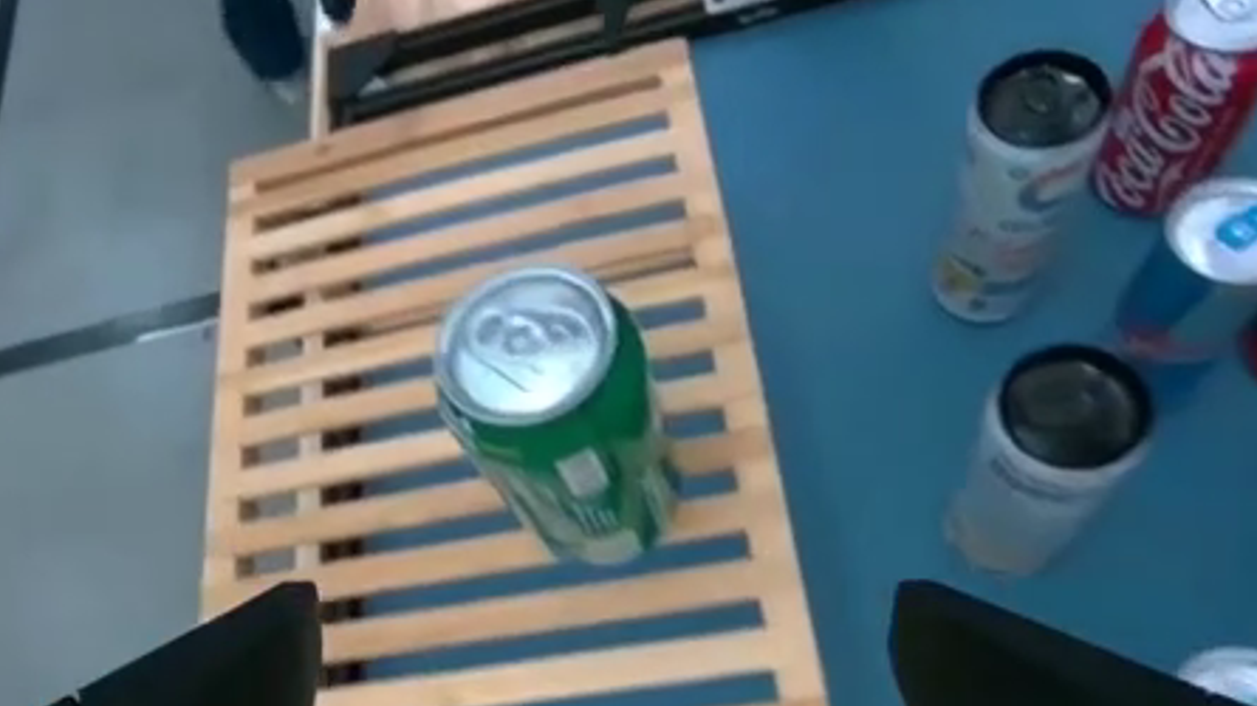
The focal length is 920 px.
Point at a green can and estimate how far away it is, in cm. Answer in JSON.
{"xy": [549, 402], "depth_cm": 26.0}
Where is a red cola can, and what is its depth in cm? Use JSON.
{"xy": [1213, 46], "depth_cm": 42.5}
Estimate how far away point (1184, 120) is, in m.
0.457
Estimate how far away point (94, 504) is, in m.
1.613
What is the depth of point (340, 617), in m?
0.393
